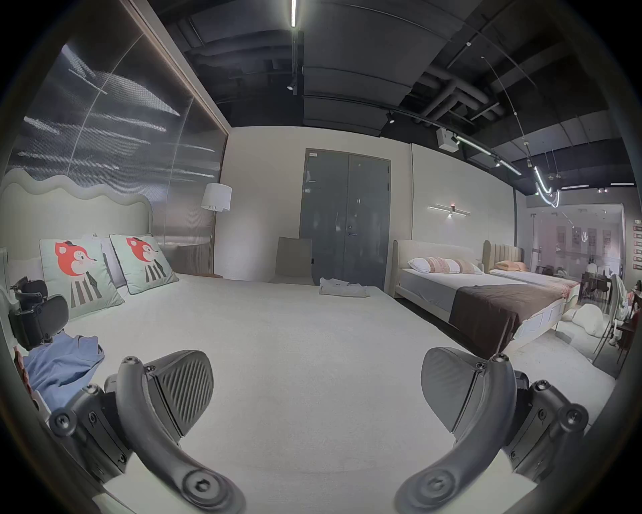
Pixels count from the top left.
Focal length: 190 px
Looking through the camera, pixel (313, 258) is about 2.92 m away.
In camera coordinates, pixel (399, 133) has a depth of 2.88 m.
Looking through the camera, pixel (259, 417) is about 0.25 m away.
